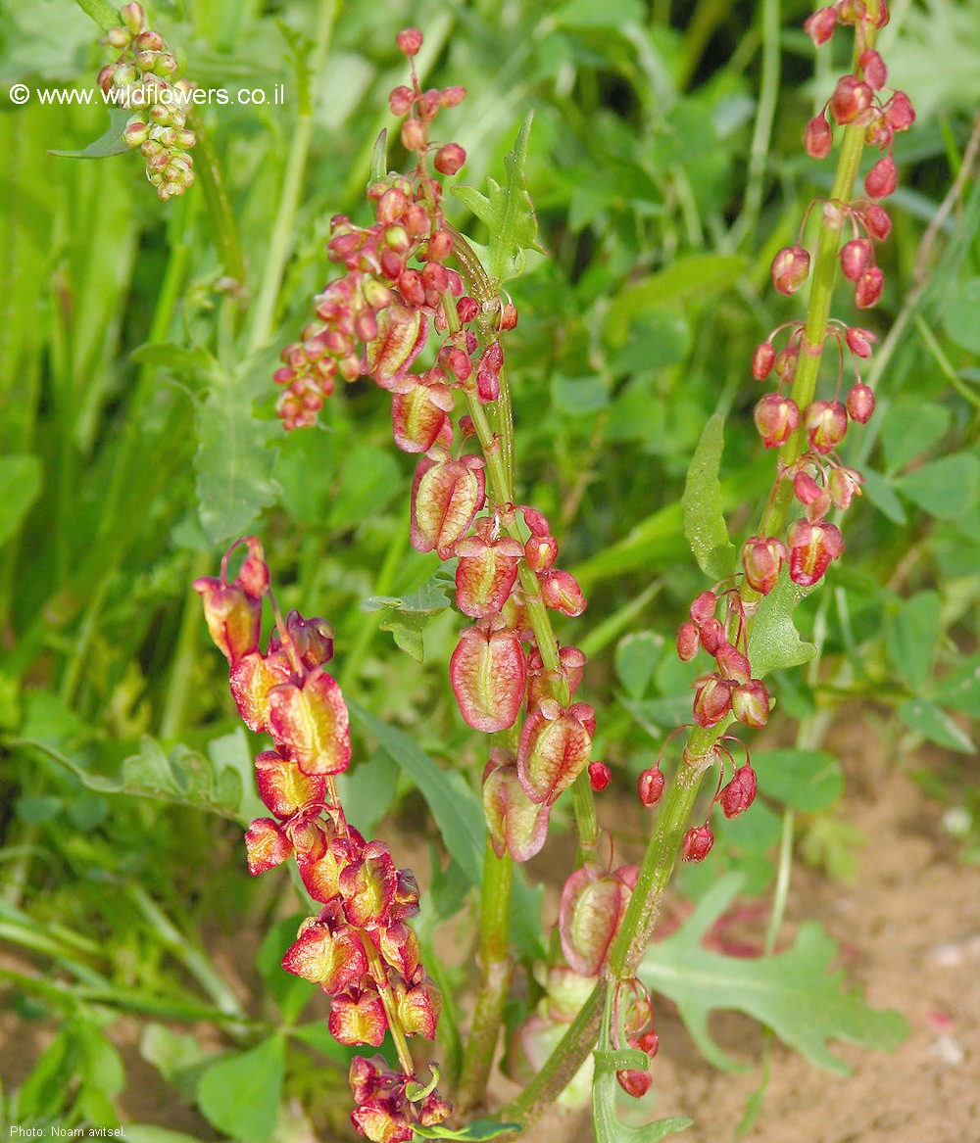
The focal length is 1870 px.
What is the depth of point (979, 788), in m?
0.302
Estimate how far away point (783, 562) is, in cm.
16.7
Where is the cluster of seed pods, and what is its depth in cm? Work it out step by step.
Location: (452, 476)
Edge pixels: (400, 35), (543, 841)
Size in the image = √((543 − 400)² + (841 − 35)²) = 819 px
True size ≈ 7.2 cm
Distance = focal length × true size / size in the image = 1870 × 7.2 / 819 = 16.4 cm
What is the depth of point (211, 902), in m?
0.260
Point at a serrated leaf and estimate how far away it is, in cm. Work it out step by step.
Location: (766, 990)
Edge pixels: (652, 949), (904, 1038)
Size in the image = √((904 − 652)² + (1038 − 949)²) = 267 px
True size ≈ 3.3 cm
Distance = focal length × true size / size in the image = 1870 × 3.3 / 267 = 23.1 cm
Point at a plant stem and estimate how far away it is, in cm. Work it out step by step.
Location: (490, 978)
Edge pixels: (468, 1109), (506, 853)
Size in the image = √((506 − 468)² + (1109 − 853)²) = 259 px
True size ≈ 2.8 cm
Distance = focal length × true size / size in the image = 1870 × 2.8 / 259 = 20.2 cm
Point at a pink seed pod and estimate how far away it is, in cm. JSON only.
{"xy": [488, 678], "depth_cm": 17.3}
